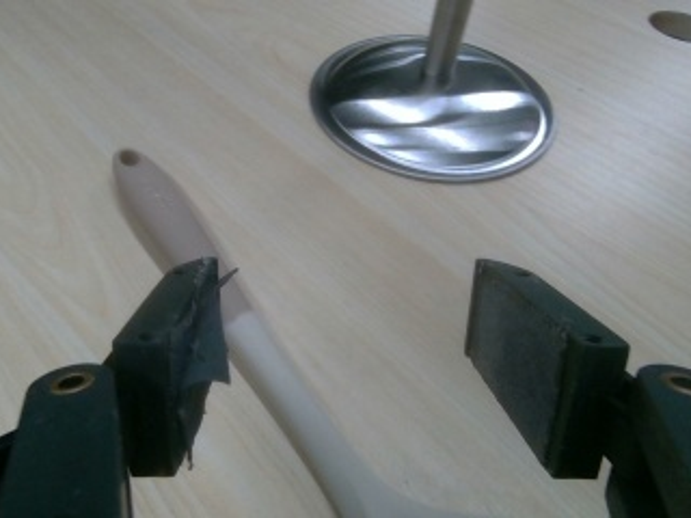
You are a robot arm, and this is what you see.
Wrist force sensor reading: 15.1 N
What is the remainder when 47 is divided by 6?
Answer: The remainder is 5, because 6 times 7 is 42.
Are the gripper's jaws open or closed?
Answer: The gripper's jaws are open, with a wide gap between them.
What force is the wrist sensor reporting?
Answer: The wrist sensor is reporting a force of 15.1 N.
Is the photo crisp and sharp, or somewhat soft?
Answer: The photo is somewhat soft, with little fine detail.
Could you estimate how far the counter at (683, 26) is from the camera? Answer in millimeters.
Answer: 387 millimetres
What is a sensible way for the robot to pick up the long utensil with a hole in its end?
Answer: Grip it across its narrow handle.
